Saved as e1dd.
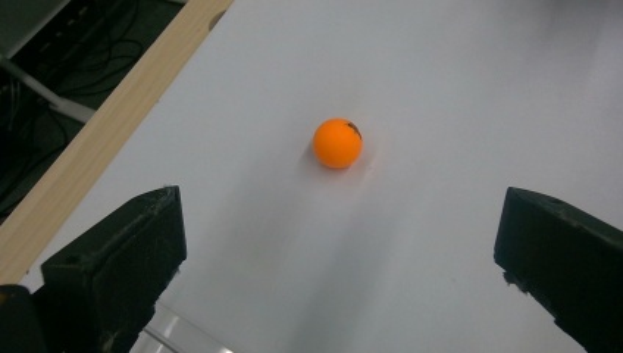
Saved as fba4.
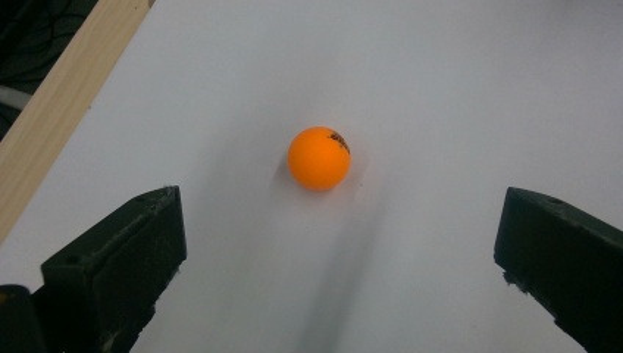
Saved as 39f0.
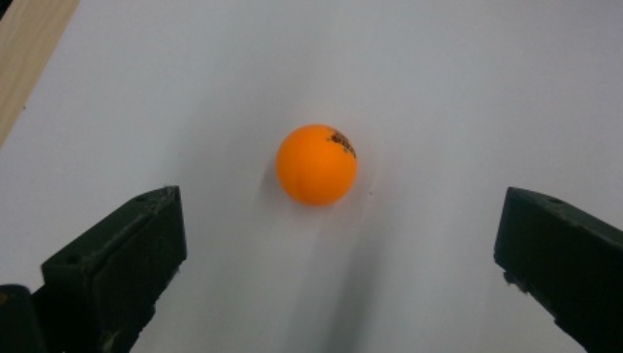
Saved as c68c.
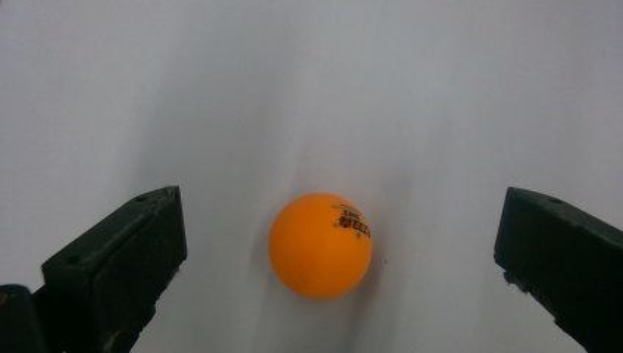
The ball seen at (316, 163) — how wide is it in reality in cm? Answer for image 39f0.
3.8
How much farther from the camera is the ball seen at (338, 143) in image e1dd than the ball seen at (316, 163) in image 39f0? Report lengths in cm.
10.2
